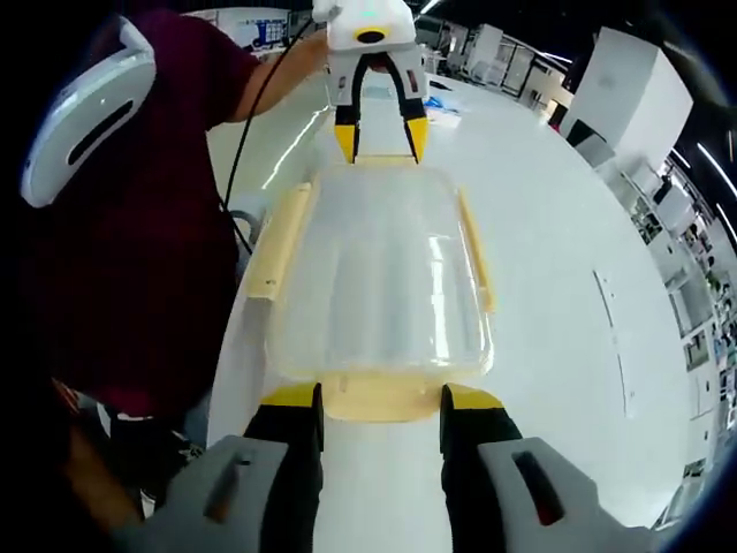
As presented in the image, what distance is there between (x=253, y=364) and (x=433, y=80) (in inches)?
62.76

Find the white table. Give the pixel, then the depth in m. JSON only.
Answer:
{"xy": [564, 288], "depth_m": 0.313}

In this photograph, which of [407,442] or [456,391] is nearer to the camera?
[456,391]

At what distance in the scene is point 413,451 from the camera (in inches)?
7.21

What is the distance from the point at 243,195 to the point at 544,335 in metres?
0.643

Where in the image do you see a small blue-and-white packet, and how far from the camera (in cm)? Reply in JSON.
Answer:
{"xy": [447, 107], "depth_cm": 53.1}

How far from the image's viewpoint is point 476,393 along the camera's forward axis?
0.312 ft

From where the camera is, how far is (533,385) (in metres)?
0.228

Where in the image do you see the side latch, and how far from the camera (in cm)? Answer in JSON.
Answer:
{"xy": [271, 242], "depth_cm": 15.3}

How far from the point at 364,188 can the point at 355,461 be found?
24.4 cm

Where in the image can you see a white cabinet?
(628,81)

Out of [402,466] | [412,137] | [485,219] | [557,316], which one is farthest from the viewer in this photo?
[485,219]

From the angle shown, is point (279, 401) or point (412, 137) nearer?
point (279, 401)

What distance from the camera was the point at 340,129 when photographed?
211mm

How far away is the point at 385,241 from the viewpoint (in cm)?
18.4

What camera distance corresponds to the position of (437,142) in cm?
49.4

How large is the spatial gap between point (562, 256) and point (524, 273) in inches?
5.08

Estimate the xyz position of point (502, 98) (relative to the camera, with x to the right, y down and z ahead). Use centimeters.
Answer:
(84.2, -129.9, 121.1)

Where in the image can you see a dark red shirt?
(127, 265)

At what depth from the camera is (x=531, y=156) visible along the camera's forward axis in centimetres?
59.4

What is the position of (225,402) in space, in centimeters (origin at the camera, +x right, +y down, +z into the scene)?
(-15.2, 11.6, 17.6)

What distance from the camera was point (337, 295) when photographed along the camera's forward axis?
0.164m
